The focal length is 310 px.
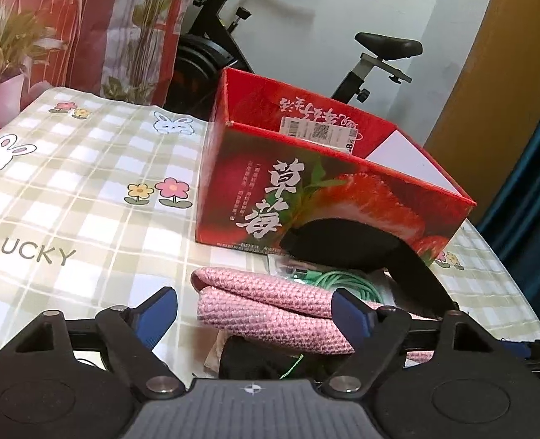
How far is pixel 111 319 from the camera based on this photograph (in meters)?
0.09

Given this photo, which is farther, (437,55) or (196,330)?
(437,55)

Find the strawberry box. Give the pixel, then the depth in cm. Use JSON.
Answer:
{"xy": [326, 196], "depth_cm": 27.6}

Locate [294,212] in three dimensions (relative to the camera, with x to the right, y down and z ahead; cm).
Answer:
(2.2, -0.6, 28.4)

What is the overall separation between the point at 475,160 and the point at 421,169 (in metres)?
0.55

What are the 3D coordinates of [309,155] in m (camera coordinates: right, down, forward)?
(0.033, -0.052, 0.249)

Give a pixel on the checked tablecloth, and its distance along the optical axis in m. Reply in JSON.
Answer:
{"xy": [52, 196], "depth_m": 0.270}

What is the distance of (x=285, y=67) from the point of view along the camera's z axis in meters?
1.29

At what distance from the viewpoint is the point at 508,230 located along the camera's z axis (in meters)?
0.79

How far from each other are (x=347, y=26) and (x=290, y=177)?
126.0 cm

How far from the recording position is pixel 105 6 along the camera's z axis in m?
0.50

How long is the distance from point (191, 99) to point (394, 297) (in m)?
1.08

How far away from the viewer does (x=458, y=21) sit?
0.79m

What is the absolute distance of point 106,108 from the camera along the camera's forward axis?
473mm

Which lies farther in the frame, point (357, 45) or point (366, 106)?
point (366, 106)

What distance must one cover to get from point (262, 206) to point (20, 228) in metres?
0.24

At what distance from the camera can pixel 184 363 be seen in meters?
0.20

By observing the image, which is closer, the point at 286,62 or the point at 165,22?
the point at 165,22

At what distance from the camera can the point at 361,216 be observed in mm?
298
